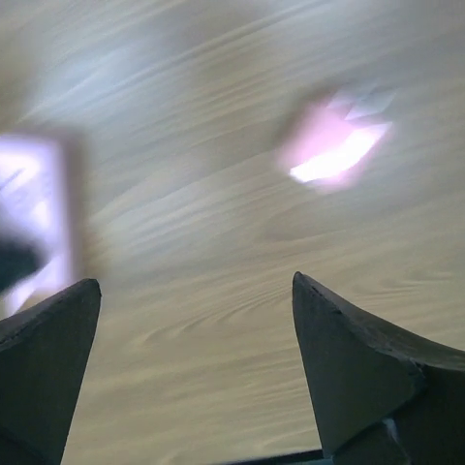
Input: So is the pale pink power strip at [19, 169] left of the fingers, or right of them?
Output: left
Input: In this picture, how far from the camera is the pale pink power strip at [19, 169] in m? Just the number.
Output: 0.232
